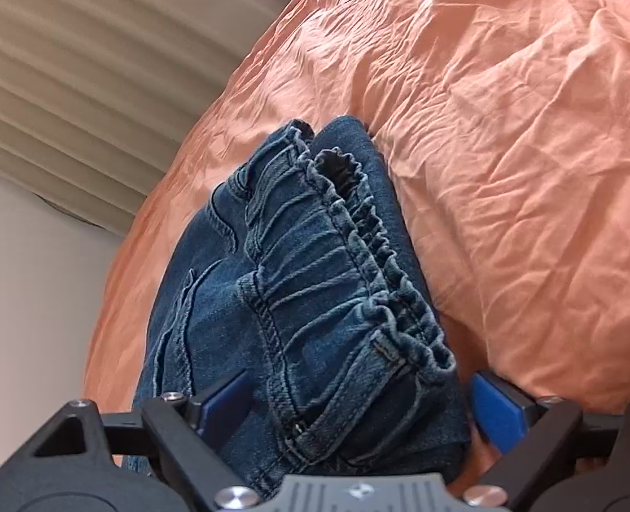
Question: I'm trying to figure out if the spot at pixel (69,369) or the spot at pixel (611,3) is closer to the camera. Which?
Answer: The spot at pixel (611,3).

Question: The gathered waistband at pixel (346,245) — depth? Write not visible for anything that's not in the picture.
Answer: 14.8 cm.

